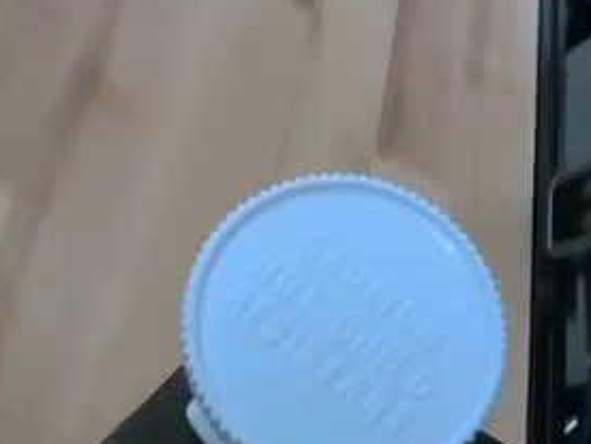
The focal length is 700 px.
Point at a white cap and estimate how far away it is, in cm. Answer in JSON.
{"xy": [343, 316], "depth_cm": 6.7}
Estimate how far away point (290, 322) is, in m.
0.07
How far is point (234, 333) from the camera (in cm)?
6.6
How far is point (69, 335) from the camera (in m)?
0.23
